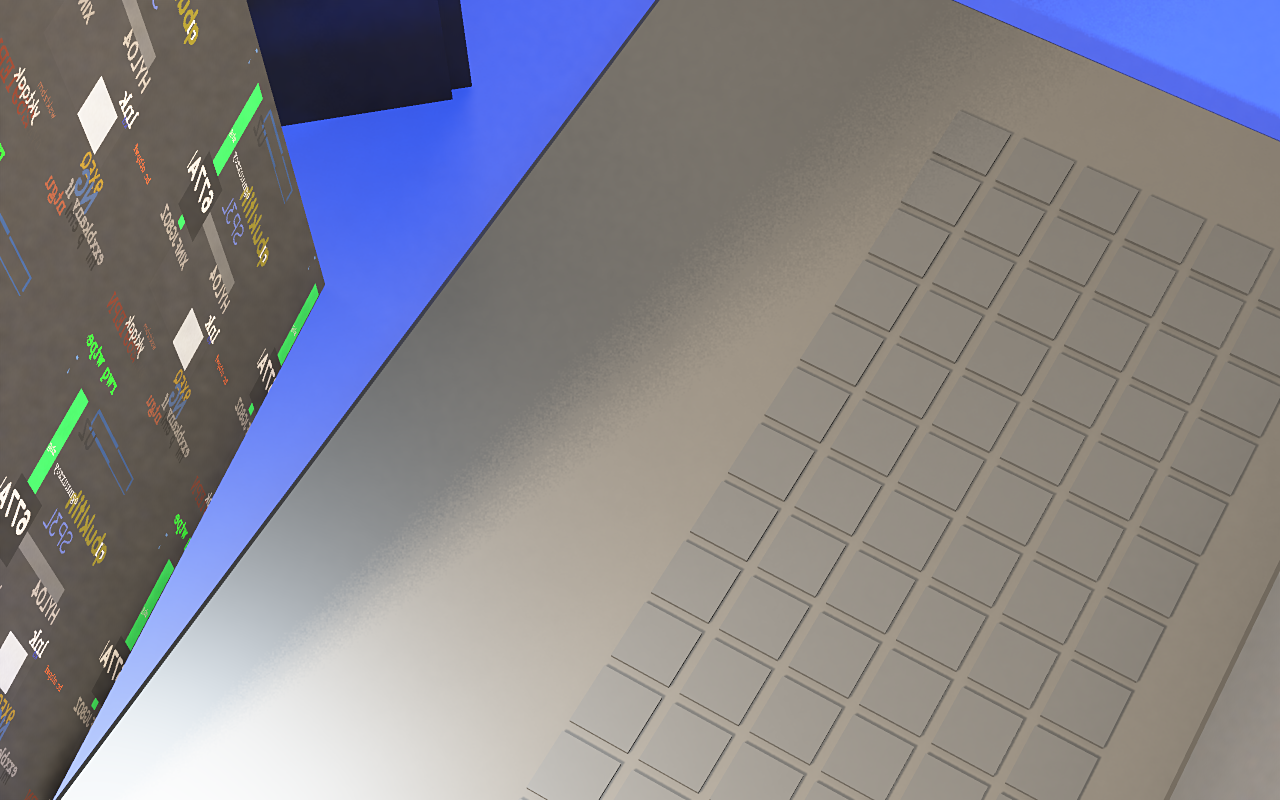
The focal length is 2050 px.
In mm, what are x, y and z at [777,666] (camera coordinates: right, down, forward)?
(33, 64, 490)

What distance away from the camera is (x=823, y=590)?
1.640 feet

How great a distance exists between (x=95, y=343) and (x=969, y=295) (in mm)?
227

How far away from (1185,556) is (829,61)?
0.173 metres

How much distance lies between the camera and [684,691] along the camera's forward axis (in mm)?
487

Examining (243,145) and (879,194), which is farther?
(879,194)

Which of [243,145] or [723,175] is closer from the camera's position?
[243,145]

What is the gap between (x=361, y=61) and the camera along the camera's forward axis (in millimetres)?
567

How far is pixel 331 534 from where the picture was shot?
1.671 feet

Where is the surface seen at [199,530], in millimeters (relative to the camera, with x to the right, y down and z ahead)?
(-112, 33, 524)

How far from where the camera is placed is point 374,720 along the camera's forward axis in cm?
48.5

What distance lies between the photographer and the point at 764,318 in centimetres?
53.8

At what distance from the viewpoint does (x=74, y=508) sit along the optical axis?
451mm

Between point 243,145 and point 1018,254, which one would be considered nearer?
point 243,145

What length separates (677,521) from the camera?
50.9cm

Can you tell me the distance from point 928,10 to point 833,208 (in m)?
0.074

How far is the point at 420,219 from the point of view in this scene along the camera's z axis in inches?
22.41

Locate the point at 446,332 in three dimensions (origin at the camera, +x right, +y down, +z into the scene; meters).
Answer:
(-0.051, -0.018, 0.537)

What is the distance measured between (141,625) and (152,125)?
0.455 feet

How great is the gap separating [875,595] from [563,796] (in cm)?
9.0

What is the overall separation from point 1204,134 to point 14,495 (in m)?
0.331
